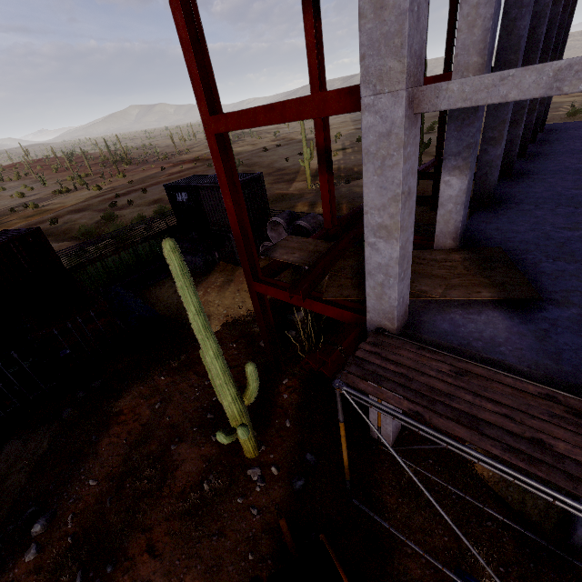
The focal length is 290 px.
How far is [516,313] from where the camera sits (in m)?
5.67

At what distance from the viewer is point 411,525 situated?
20.3 feet

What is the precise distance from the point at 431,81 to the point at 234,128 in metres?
4.67

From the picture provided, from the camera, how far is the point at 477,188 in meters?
10.4

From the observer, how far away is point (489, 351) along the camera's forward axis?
4992mm

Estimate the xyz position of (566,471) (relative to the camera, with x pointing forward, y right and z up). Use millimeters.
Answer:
(3152, 2980, -1955)

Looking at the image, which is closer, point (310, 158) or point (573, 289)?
point (573, 289)

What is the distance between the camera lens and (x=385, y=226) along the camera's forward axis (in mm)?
4625

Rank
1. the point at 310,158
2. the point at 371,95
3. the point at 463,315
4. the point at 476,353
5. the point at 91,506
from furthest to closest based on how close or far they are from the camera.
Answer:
the point at 310,158, the point at 91,506, the point at 463,315, the point at 476,353, the point at 371,95

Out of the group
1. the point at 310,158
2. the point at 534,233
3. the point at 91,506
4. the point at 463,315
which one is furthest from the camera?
the point at 310,158

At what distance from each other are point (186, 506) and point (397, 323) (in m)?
6.60

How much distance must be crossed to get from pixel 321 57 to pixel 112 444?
13027mm

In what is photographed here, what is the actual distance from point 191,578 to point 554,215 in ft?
44.2

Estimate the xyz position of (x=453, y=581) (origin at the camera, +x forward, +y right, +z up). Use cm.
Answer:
(538, 300, -537)

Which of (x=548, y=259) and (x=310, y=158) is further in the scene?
(x=310, y=158)

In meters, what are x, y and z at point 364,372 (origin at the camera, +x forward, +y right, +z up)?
(4.73, 1.19, -1.32)

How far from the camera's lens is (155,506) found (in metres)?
7.20

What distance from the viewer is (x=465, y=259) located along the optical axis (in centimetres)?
727

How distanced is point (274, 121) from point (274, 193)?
1185 inches

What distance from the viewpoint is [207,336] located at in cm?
575

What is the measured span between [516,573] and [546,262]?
6.40 m

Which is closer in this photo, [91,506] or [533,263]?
[533,263]

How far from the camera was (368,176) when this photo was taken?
4.39 metres
